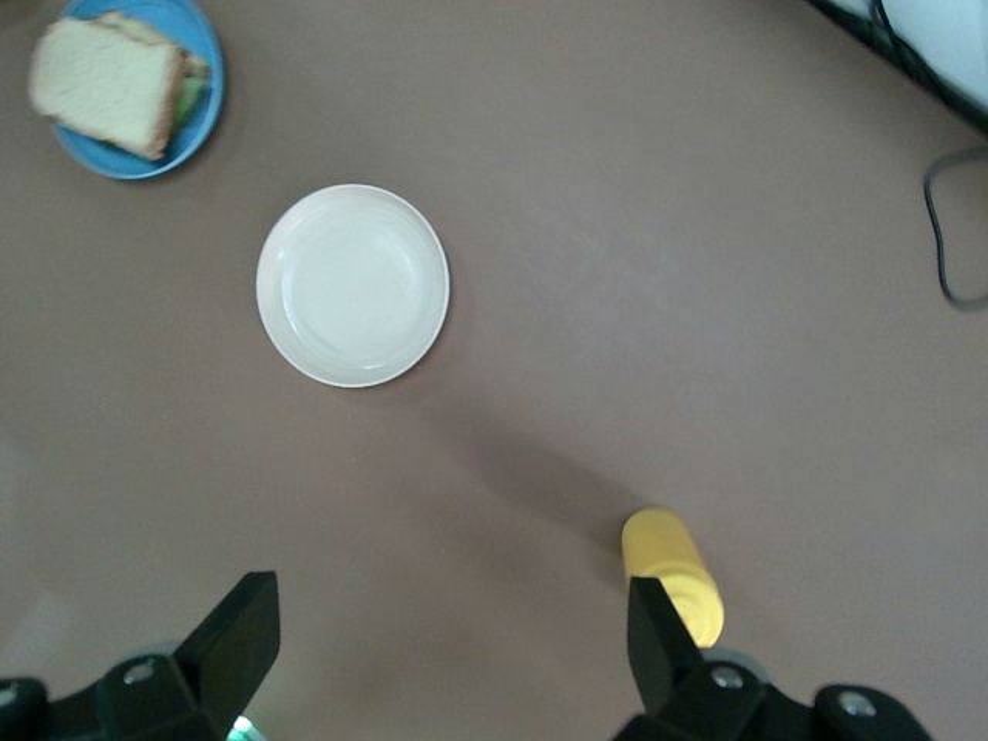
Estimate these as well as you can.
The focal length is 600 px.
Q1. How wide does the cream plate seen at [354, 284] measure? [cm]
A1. 19.9 centimeters

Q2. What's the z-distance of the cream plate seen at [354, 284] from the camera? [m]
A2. 0.606 meters

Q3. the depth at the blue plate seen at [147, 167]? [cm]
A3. 62.4 centimeters

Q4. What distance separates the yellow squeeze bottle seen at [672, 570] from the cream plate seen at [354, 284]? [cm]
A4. 39.8 centimeters

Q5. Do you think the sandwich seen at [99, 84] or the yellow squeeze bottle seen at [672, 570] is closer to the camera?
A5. the yellow squeeze bottle

